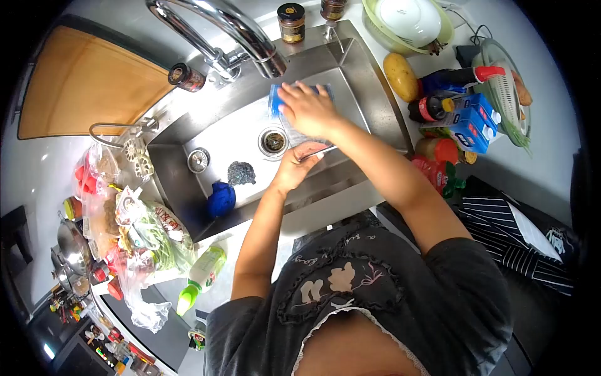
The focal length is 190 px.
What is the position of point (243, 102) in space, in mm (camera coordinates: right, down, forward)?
(-159, -308, 559)

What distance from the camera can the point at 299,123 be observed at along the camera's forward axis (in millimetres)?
316

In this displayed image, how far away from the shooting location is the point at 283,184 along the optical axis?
1.228 feet

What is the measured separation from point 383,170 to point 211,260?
467 mm

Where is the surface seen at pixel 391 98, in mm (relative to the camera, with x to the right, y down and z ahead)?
(262, -263, 413)

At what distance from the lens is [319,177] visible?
0.61 metres

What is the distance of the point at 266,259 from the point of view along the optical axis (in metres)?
0.35

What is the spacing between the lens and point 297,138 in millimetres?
368

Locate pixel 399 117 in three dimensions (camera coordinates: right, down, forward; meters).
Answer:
(0.289, -0.214, 0.428)

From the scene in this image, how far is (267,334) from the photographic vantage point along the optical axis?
187mm

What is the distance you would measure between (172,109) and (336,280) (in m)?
0.59

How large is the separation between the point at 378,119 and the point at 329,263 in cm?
45.7

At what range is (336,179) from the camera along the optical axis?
576mm

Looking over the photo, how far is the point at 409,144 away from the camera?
43.6cm

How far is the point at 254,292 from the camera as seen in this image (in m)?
0.31
